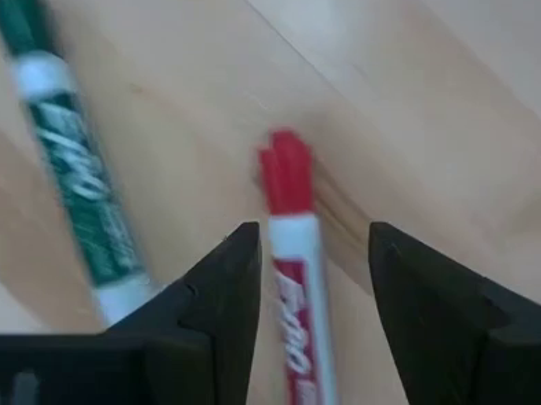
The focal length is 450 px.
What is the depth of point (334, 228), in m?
0.157
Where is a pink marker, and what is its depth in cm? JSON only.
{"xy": [293, 224], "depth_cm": 14.1}
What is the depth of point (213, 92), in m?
0.156
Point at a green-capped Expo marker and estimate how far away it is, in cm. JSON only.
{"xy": [43, 77], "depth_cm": 14.1}
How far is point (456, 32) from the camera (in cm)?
15.5
